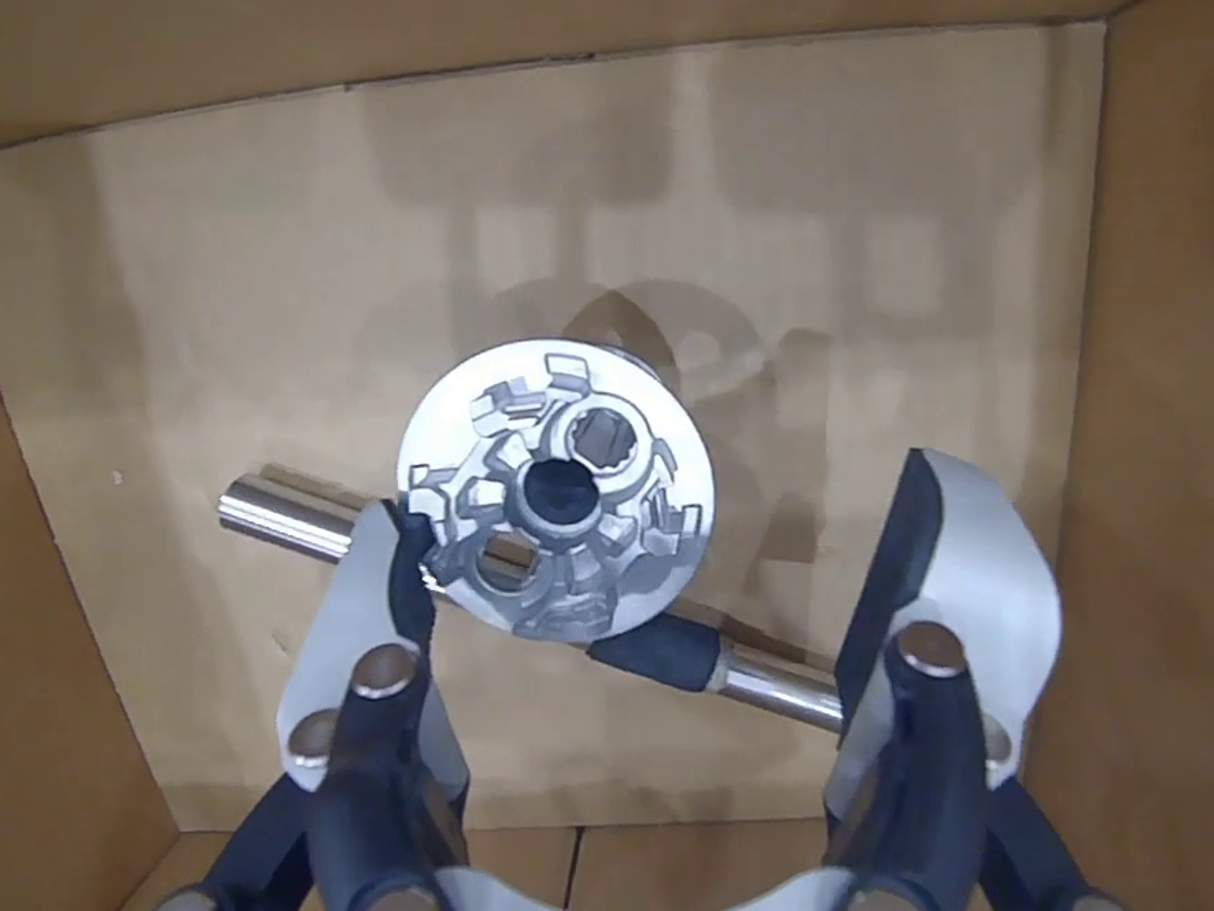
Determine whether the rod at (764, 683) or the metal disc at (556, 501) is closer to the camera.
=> metal disc
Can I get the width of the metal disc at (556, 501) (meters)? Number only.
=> 0.051
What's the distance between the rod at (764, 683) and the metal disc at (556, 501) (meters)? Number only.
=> 0.091
